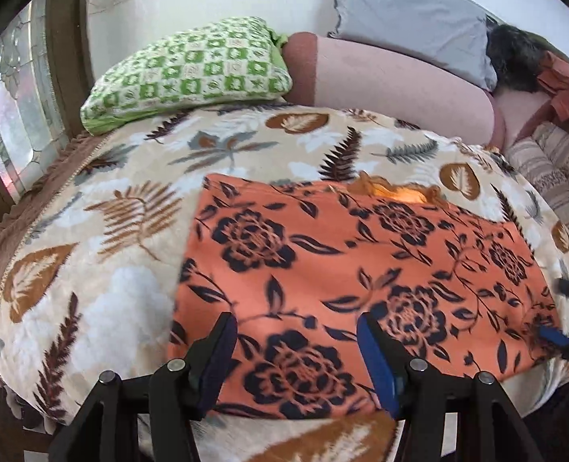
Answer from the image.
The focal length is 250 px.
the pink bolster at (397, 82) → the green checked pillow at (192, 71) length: 54 centimetres
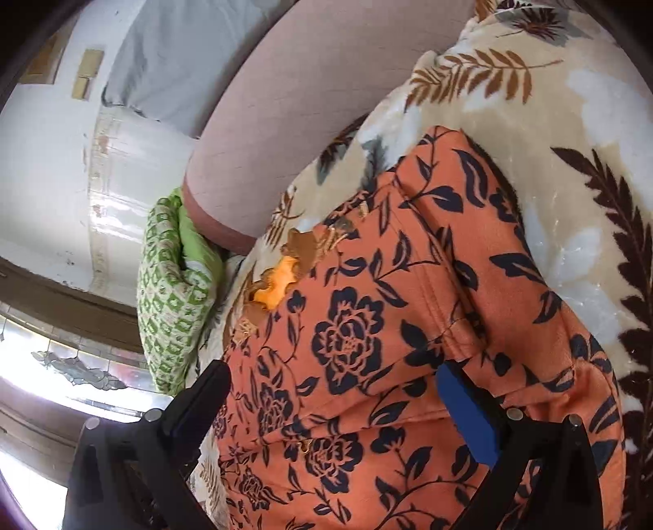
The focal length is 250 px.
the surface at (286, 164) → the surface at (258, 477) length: 46 centimetres
